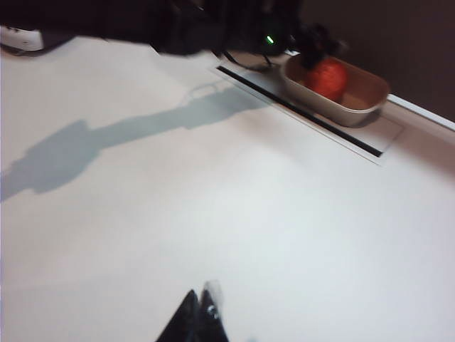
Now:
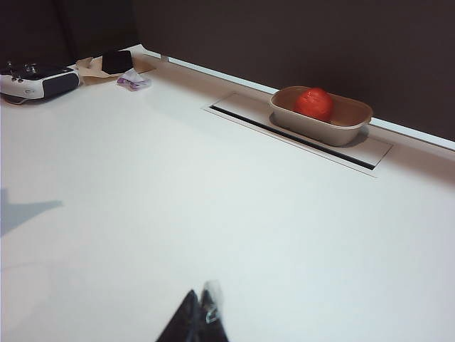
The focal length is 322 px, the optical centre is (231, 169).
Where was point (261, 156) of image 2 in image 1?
[268, 134]
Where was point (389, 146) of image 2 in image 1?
[400, 128]
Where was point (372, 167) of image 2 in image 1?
[380, 153]
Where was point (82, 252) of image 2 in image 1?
[92, 237]
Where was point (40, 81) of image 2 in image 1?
[38, 32]
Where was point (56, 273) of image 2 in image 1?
[69, 257]
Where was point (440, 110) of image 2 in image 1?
out of view
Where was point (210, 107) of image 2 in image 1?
[218, 68]
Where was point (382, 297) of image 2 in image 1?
[369, 299]
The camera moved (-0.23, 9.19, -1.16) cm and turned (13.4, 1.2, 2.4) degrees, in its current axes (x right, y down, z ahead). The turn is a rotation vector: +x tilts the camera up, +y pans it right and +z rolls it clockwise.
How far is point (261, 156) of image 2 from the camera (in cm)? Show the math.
In image 1: (268, 134)
Lens distortion: small
Without the rotation = (268, 134) rotated by (-13.4, -1.2, -2.4) degrees = (261, 208)
Parallax in y = 208 - 156 = 52 px
Pixels from centre = 208 - 169 = 39 px
Depth = (focal length * move down - pixels from centre * move ahead) / parallax = (322 * 9.19 - 39 * (-1.16)) / 52 = (2959.18 - (-45.24)) / 52 = 3004.42 / 52 = 57.8 cm
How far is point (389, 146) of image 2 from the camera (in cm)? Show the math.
In image 1: (400, 128)
Lens distortion: small
Without the rotation = (400, 128) rotated by (-13.4, -1.2, -2.4) degrees = (390, 197)
Parallax in y = 197 - 146 = 51 px
Pixels from centre = 197 - 169 = 28 px
Depth = (focal length * move down - pixels from centre * move ahead) / parallax = (322 * 9.19 - 28 * (-1.16)) / 51 = (2959.18 - (-32.48)) / 51 = 2991.66 / 51 = 58.7 cm
